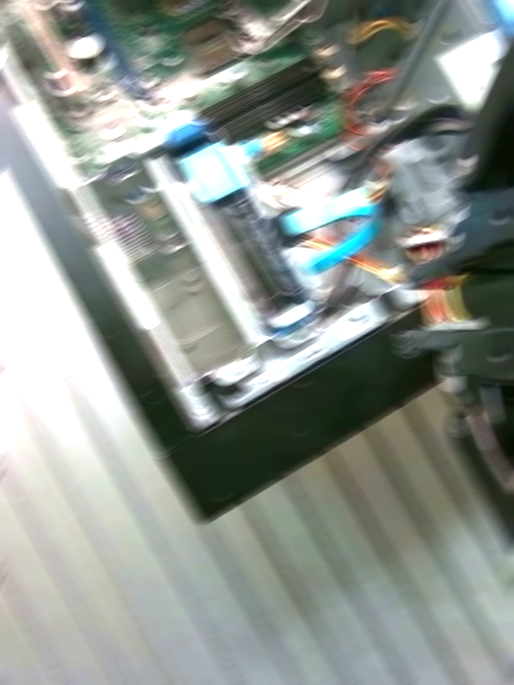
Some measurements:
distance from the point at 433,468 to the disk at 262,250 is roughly 26.3 centimeters
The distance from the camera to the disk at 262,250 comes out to 21.3 centimeters.
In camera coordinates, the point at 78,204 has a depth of 19.5 centimeters.
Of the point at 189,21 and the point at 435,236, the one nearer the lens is the point at 435,236.
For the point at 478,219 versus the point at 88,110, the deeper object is the point at 88,110.
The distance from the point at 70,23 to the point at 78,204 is 27.1 centimeters.
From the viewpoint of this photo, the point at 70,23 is 35.3 centimeters away.
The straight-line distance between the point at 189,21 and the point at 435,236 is 31.4 centimeters.
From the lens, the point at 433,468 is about 36.5 centimeters away.
